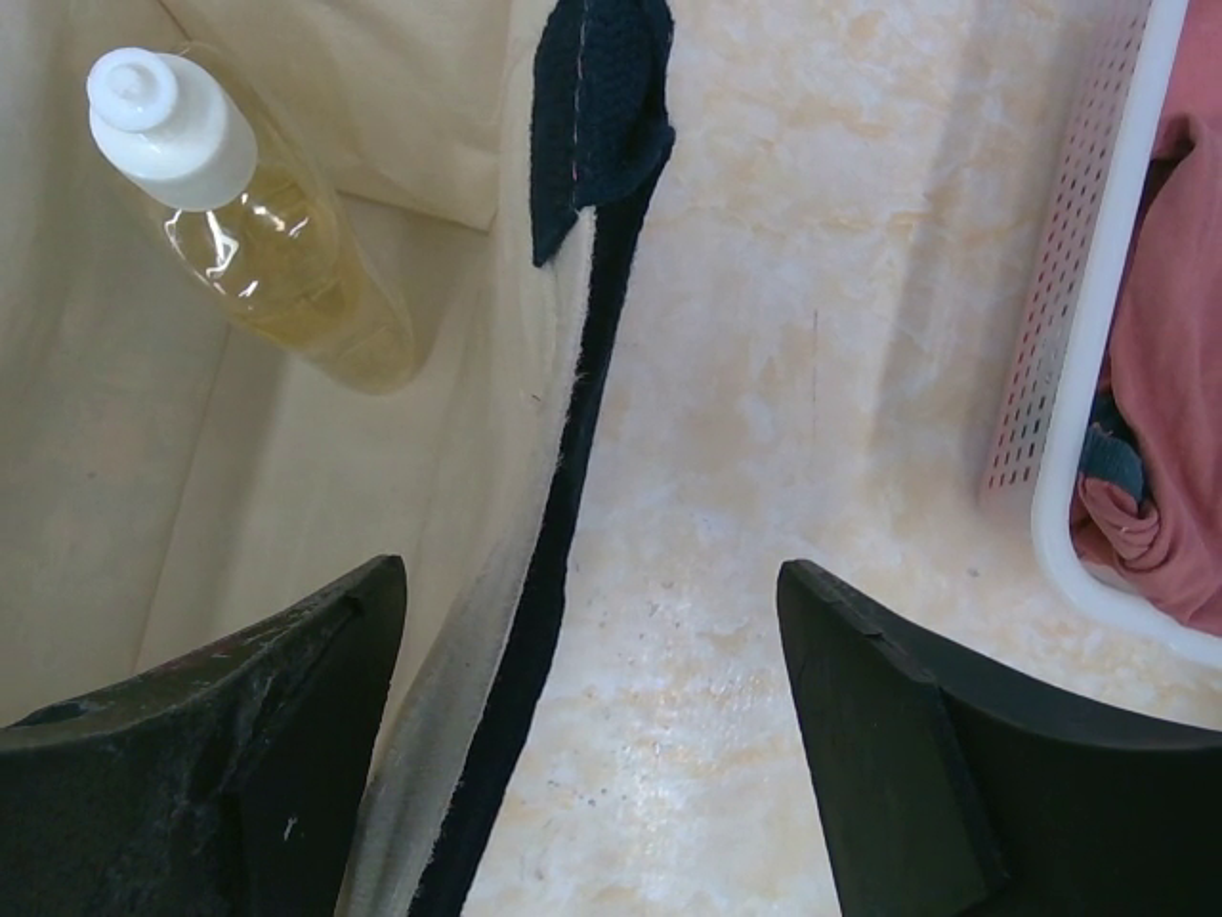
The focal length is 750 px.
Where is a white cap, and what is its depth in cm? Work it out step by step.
Position in the image: (167, 125)
Edges: (125, 175), (212, 79)
Size in the image = sqrt((212 - 125)^2 + (175 - 79)^2) = 130 px
Actual size ≈ 2.9 cm
Distance = focal length * actual size / size in the image = 750 * 2.9 / 130 = 16.7 cm
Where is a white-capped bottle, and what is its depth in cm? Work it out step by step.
Position in the image: (231, 191)
Edges: (191, 270), (315, 168)
Size in the image = sqrt((315 - 191)^2 + (270 - 168)^2) = 161 px
Actual size ≈ 4.3 cm
Distance = focal length * actual size / size in the image = 750 * 4.3 / 161 = 20.0 cm
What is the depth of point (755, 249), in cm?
37.0
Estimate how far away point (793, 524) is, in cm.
36.6
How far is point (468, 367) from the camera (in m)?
0.348
